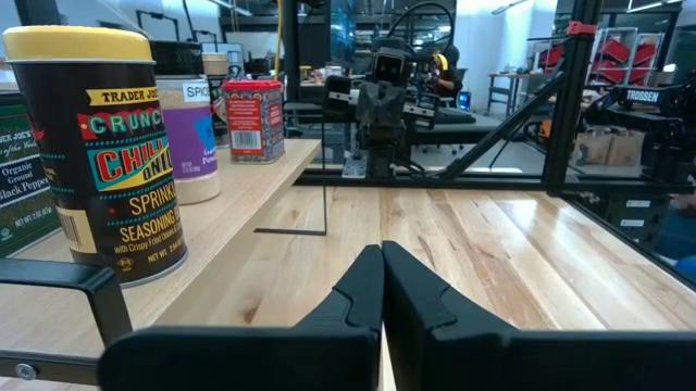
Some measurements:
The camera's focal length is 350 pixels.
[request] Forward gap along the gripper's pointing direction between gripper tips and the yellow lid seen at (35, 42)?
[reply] around 1.7 in
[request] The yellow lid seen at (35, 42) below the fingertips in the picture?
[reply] no
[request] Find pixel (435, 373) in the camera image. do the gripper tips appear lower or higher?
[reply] higher
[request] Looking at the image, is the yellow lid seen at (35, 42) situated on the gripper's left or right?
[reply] left
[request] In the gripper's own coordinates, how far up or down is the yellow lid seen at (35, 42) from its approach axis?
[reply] 2.6 in up
